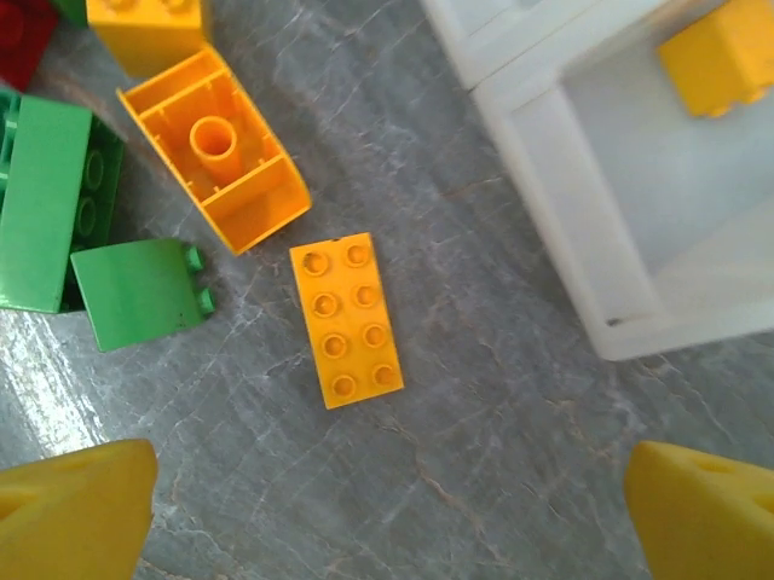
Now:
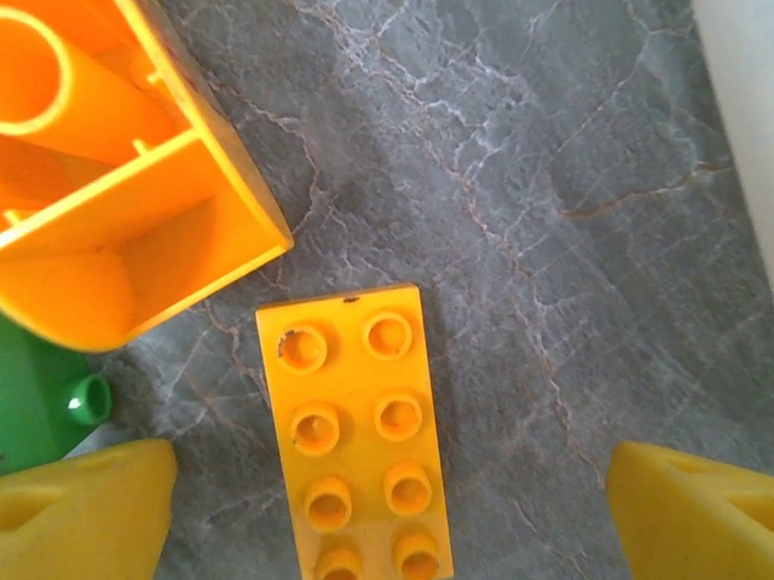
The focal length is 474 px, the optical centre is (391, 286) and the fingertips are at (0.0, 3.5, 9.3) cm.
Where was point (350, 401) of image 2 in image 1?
[340, 289]
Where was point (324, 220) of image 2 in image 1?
[317, 205]
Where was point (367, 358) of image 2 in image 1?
[346, 266]
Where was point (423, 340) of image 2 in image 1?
[374, 257]
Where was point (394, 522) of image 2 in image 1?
[369, 352]
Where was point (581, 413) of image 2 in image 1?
[464, 301]
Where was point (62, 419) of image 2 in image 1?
[199, 306]
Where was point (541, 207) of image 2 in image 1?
[428, 192]
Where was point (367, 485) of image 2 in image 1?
[352, 333]
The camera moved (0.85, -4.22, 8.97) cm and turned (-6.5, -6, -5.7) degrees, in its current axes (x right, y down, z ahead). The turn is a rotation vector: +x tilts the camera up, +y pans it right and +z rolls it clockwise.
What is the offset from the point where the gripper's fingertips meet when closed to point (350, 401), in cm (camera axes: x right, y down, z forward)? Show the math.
Same point in image 1: (340, 289)
Lens distortion: small
Without the rotation = (340, 289) rotated by (6.5, 6, 5.7) degrees = (392, 233)
Shift in y = 233 - 401 = -168 px
Pixels from centre = 233 - 286 = -53 px
Depth = (focal length · move down - pixels from centre · move ahead) / shift = (474 · (-4.22) - (-53) · 8.97) / (-168) = (-2000.28 - (-475.41)) / (-168) = -1524.87 / (-168) = 9.1 cm
Right of the camera = (x - centre x) · depth / focal length = (350 - 391) · 9.1 / 474 = -0.8 cm
Down from the camera = (y - centre y) · depth / focal length = (401 - 286) · 9.1 / 474 = 2.2 cm
Offset = (right, down, depth) - fingertips = (-0.8, 2.2, 9.1) - (0.0, 3.5, 9.3) = (-0.8, -1.3, -0.2) cm
Would the fingertips close on that exact spot? maybe
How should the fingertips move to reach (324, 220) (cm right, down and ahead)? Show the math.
Same point in image 1: (317, 205)
Lens distortion: small
Without the rotation = (317, 205) rotated by (6.5, 6, 5.7) degrees = (377, 145)
Shift in y = 145 - 220 = -75 px
Pixels from centre = 145 - 286 = -141 px
Depth = (focal length · move down - pixels from centre · move ahead) / shift = (474 · (-4.22) - (-141) · 8.97) / (-75) = (-2000.28 - (-1264.77)) / (-75) = -735.51 / (-75) = 9.8 cm
Right of the camera = (x - centre x) · depth / focal length = (324 - 391) · 9.8 / 474 = -1.4 cm
Down from the camera = (y - centre y) · depth / focal length = (220 - 286) · 9.8 / 474 = -1.4 cm
Offset = (right, down, depth) - fingertips = (-1.4, -1.4, 9.8) - (0.0, 3.5, 9.3) = (-1.4, -4.9, 0.5) cm
Would the fingertips close on that exact spot? no
